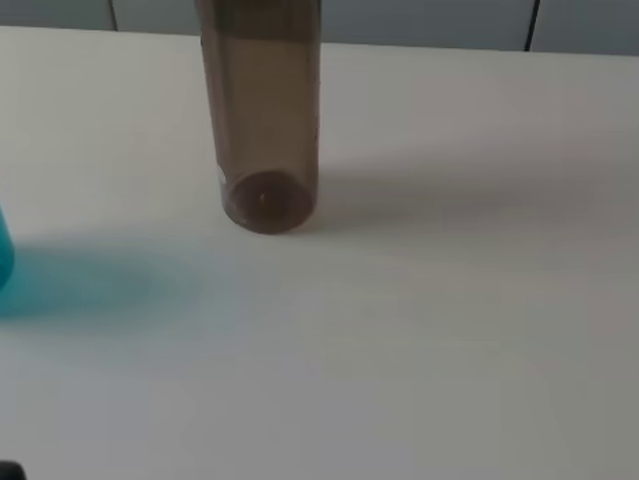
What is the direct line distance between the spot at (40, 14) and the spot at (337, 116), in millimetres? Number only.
376
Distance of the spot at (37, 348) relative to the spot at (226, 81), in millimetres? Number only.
175
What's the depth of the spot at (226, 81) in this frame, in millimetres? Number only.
442
